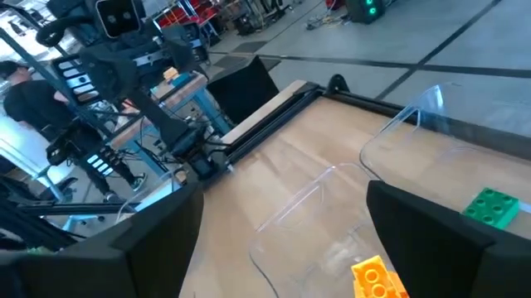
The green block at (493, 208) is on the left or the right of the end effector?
right
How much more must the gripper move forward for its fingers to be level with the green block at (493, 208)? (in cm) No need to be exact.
15cm
